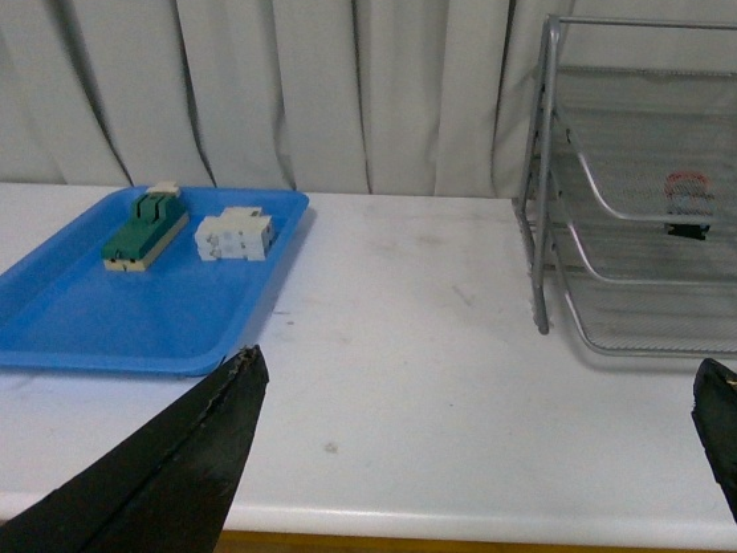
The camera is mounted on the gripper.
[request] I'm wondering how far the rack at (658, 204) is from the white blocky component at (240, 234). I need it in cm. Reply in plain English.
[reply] The estimated distance from the rack at (658, 204) to the white blocky component at (240, 234) is 43.1cm.
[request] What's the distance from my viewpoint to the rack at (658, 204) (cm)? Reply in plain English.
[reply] From the viewpoint of this photo, the rack at (658, 204) is 39.1cm away.
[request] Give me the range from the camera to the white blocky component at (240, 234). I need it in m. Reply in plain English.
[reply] The white blocky component at (240, 234) sits 0.594m from the camera.
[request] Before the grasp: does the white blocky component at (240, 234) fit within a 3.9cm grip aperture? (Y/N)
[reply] N.
